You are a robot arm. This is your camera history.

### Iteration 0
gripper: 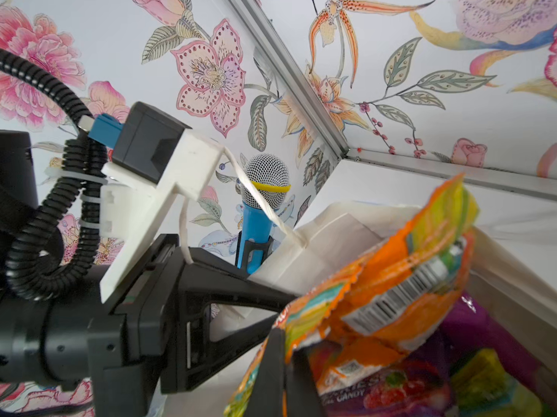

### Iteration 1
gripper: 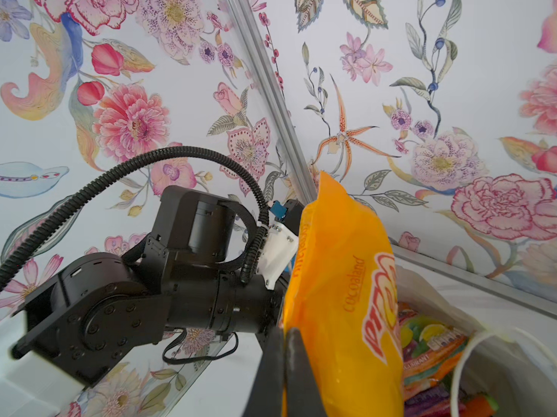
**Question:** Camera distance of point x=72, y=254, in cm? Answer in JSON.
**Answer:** {"answer_cm": 44.1}

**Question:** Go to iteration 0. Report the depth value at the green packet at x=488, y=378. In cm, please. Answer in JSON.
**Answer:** {"answer_cm": 15.5}

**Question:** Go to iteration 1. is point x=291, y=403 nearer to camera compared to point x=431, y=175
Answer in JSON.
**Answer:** {"answer": true}

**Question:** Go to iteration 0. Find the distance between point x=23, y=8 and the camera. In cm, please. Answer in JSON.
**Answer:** {"answer_cm": 31.2}

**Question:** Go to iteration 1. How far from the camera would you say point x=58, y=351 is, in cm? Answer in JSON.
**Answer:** {"answer_cm": 16.7}

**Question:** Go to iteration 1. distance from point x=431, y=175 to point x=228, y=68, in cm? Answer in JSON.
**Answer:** {"answer_cm": 45.8}

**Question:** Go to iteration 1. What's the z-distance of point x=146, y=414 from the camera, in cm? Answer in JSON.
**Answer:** {"answer_cm": 60.3}

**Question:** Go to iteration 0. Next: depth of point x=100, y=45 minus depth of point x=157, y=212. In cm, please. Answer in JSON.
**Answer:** {"answer_cm": 22.9}

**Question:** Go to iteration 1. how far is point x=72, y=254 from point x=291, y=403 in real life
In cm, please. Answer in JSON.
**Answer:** {"answer_cm": 51.8}

